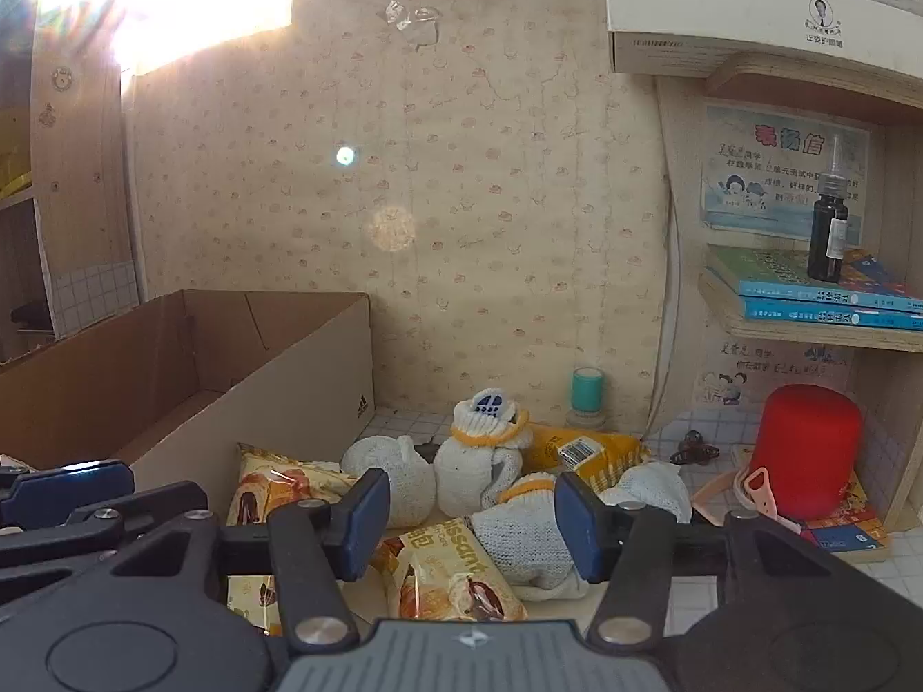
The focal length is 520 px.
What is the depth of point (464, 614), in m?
0.22
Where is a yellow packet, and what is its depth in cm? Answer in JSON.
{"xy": [598, 457], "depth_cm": 32.1}
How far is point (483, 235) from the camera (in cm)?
41.9
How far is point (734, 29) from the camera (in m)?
0.19
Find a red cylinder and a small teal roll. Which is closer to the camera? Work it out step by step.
Red cylinder: pixel (810, 432), depth ≈ 27.5 cm
Small teal roll: pixel (587, 385), depth ≈ 42.3 cm
Depths: 27.5 < 42.3
Answer: red cylinder
